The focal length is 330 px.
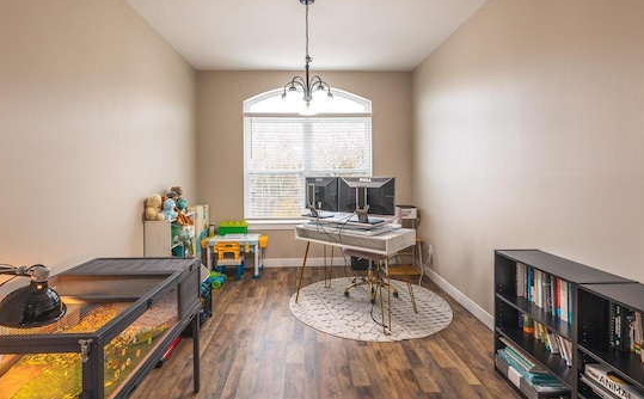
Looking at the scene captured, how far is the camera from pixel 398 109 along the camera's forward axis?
4.84m

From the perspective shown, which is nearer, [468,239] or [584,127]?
[584,127]

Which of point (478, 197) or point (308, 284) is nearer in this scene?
point (478, 197)

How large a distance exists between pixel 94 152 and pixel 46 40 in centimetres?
75

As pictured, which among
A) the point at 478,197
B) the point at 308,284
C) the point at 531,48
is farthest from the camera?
the point at 308,284

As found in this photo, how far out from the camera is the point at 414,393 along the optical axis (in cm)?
203

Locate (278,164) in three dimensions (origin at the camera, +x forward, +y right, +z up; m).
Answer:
(4.87, -0.64, 0.52)

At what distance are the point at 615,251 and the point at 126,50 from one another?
3.65m

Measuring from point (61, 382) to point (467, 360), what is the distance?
238 centimetres

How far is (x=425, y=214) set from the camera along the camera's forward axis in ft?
14.2

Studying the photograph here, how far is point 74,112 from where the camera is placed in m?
2.11

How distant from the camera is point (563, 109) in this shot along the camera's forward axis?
6.81 feet

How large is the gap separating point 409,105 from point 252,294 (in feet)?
11.1

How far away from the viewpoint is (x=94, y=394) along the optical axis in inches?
41.7

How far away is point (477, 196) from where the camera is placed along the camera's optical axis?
3077mm

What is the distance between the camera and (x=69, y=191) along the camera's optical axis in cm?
207

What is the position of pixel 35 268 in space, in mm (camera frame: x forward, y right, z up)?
(985, -866, -207)

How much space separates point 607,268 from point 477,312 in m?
1.47

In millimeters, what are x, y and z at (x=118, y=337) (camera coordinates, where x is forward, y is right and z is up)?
(1278, -790, -535)

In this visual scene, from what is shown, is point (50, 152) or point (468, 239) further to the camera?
point (468, 239)

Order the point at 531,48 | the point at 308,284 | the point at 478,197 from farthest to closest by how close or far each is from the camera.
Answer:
the point at 308,284 > the point at 478,197 > the point at 531,48

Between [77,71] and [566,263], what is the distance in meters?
3.27

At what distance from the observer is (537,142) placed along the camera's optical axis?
90.7 inches
